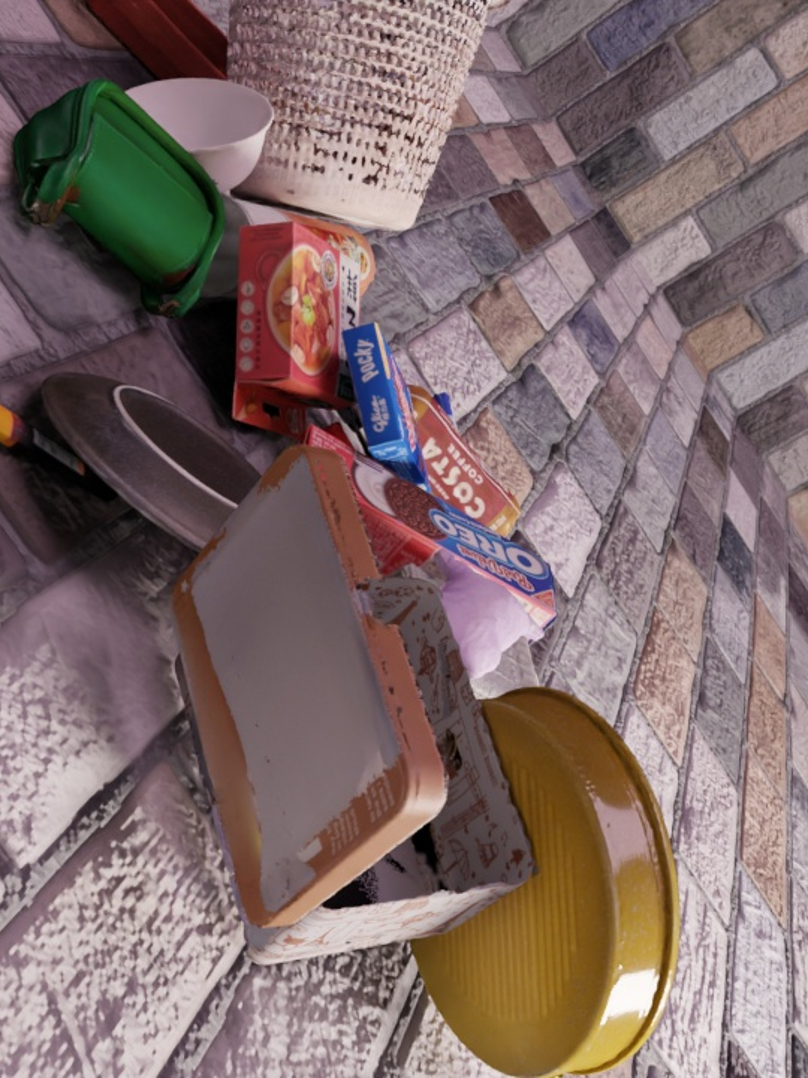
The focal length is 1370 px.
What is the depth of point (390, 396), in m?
0.95
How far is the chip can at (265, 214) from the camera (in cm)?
102.3
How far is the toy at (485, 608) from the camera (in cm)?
80.0
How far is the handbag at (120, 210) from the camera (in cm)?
85.9
